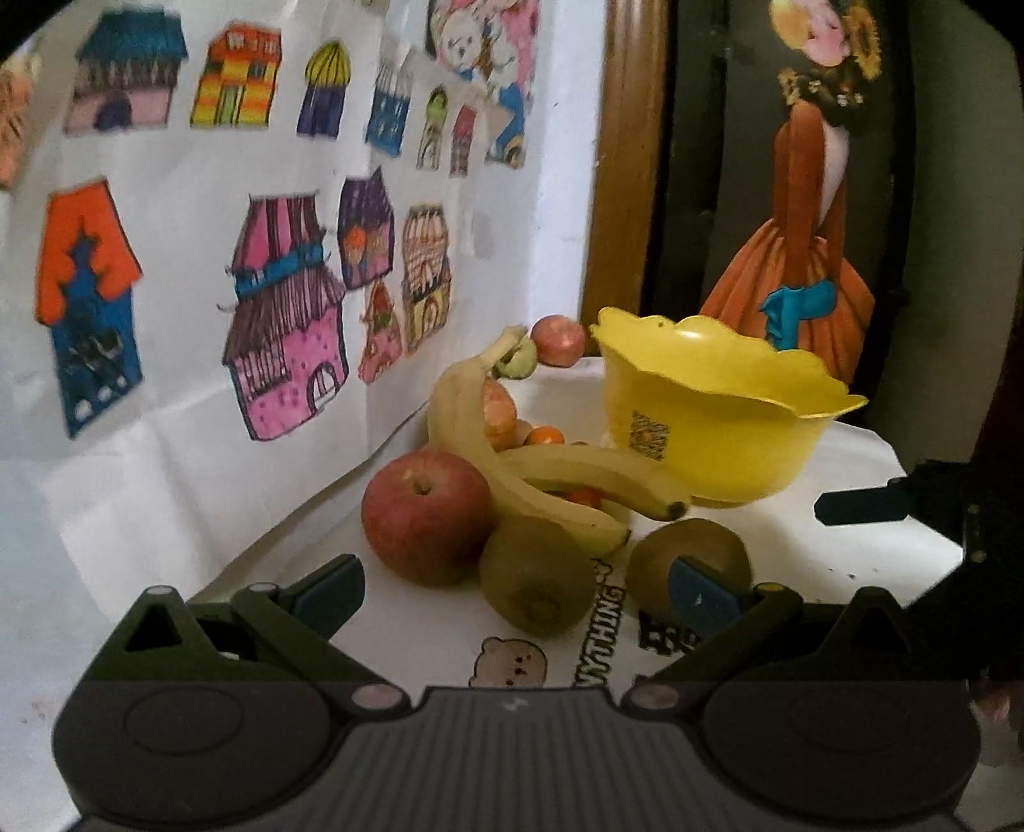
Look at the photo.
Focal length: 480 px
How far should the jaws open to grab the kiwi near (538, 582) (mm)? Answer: 56 mm
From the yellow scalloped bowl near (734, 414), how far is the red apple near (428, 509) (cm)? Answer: 17.9 cm
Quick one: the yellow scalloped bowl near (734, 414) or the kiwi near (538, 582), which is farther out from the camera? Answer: The yellow scalloped bowl
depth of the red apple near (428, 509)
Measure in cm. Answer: 21.7 cm
